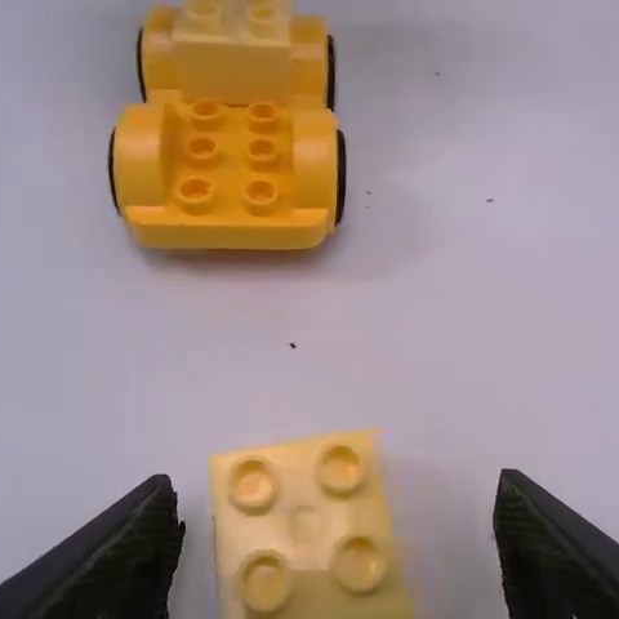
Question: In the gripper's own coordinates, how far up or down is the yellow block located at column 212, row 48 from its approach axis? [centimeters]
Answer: up: 7.9

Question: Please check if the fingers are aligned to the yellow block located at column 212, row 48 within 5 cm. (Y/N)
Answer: N

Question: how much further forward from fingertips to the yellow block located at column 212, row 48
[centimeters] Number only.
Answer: 8.5

